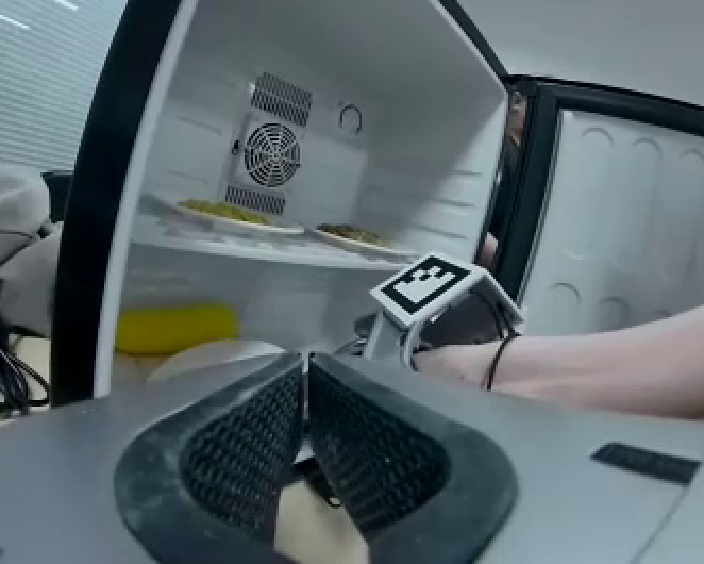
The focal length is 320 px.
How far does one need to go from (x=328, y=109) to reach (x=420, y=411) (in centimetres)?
42.7

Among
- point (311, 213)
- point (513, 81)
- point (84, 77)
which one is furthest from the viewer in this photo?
point (84, 77)

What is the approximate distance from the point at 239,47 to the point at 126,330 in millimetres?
339

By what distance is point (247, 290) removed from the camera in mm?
419

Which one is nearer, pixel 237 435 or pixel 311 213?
pixel 237 435

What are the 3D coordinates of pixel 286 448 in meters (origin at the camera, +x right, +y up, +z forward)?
(-0.020, -0.056, 0.106)

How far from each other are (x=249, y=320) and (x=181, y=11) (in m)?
0.384

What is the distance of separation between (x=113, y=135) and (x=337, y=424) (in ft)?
0.453

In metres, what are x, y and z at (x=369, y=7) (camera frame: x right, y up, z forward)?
(0.024, 0.237, 0.217)

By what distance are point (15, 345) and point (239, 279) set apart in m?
0.301

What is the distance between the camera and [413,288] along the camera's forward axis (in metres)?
0.241

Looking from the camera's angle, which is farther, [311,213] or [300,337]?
[300,337]

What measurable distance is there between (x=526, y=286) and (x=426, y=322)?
0.209 m

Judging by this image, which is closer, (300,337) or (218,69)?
(218,69)

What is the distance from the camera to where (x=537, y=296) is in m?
0.359

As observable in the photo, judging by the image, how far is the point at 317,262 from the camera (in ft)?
0.867

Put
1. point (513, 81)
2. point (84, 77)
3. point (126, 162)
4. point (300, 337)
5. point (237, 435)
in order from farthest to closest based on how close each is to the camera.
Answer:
point (84, 77), point (300, 337), point (513, 81), point (126, 162), point (237, 435)

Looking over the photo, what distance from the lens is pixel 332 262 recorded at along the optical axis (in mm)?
276

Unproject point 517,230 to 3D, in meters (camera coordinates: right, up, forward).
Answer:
(0.189, 0.050, 0.351)

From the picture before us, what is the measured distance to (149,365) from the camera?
299 mm

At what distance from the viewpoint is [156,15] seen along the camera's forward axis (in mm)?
88

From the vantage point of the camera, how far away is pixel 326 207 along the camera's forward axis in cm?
46.2

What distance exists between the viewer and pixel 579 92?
297mm
